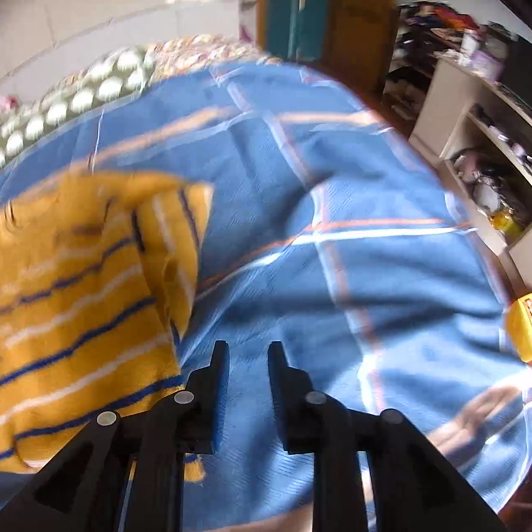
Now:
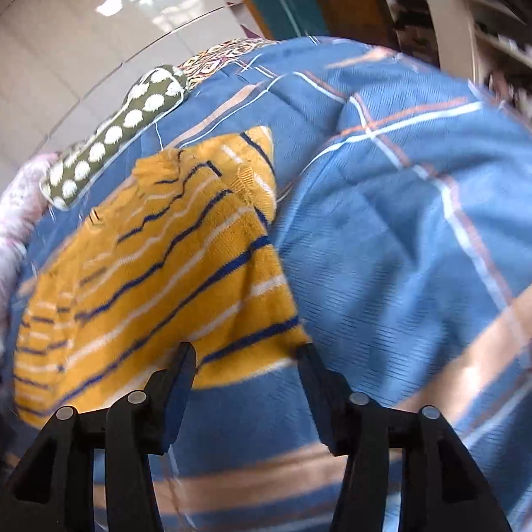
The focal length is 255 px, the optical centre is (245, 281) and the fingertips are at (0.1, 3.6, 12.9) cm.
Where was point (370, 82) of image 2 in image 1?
[343, 172]
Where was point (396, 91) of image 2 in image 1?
[367, 194]
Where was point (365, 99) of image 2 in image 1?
[329, 194]
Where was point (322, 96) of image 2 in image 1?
[284, 164]
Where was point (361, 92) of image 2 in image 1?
[329, 184]
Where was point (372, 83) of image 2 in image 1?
[345, 175]
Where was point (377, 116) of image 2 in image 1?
[333, 217]
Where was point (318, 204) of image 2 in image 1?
[233, 325]
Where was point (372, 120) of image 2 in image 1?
[326, 220]
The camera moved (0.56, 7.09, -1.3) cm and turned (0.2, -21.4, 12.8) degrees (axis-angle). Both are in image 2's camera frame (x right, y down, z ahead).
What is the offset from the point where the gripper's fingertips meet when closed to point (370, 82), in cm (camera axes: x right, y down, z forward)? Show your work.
In image 1: (343, 172)
Lens distortion: too large to triangulate
Estimated depth ≈ 17.1 cm
Right of the camera ≈ 12.4 cm
Down from the camera ≈ -19.7 cm
Offset = (right, down, depth) - fingertips = (12.4, -19.7, 17.1) - (0.1, 3.6, 12.9) = (12.3, -23.3, 4.2) cm
Between the fingers? no
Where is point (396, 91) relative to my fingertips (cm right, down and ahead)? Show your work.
In image 1: (367, 194)
Lens distortion: too large to triangulate
Estimated depth ≈ 14.9 cm
Right of the camera ≈ 13.5 cm
Down from the camera ≈ -17.0 cm
Offset = (right, down, depth) - fingertips = (13.5, -17.0, 14.9) - (0.1, 3.6, 12.9) = (13.4, -20.6, 2.0) cm
Between the fingers? no
